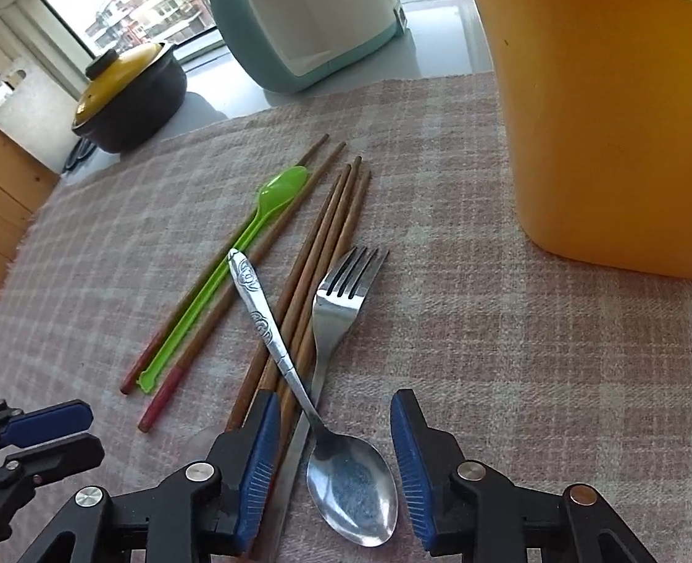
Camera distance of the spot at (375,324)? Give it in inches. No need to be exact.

7 inches

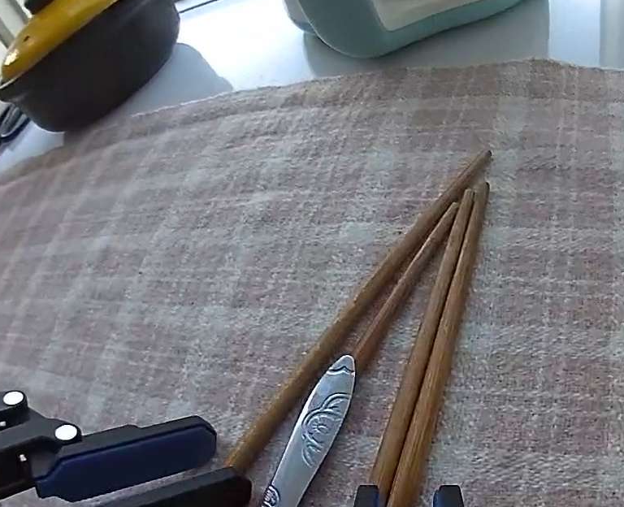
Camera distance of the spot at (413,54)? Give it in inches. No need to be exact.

10 inches

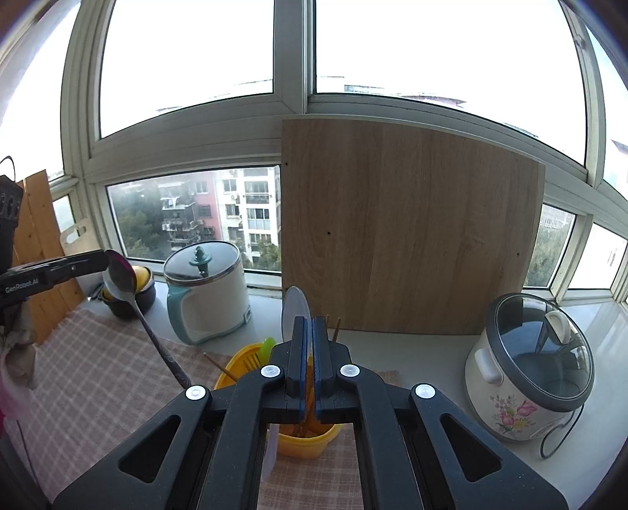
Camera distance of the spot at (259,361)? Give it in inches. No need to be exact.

11 inches

